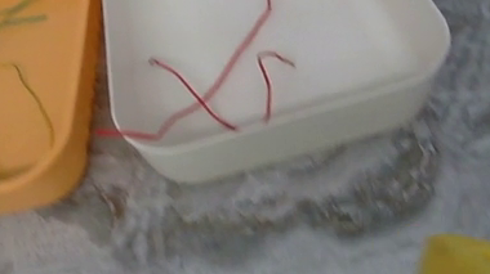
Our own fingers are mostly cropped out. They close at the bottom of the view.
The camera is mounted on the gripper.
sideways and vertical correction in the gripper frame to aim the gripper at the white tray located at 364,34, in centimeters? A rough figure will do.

right: 16 and down: 9

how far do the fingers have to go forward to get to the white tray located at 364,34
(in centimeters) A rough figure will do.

36

